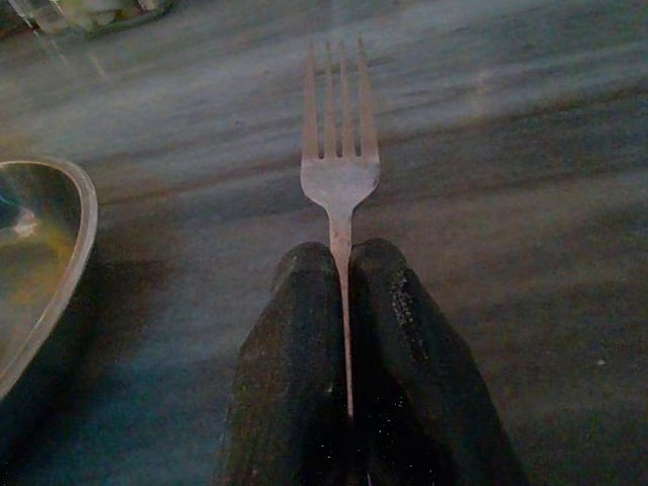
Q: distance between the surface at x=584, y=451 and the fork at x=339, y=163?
I'd say 0.099 m.
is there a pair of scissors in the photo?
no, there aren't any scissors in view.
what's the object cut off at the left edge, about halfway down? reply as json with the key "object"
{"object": "shiny metal bowl or dish"}
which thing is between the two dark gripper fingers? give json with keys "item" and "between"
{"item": "fork", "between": "the two dark gripper fingers"}
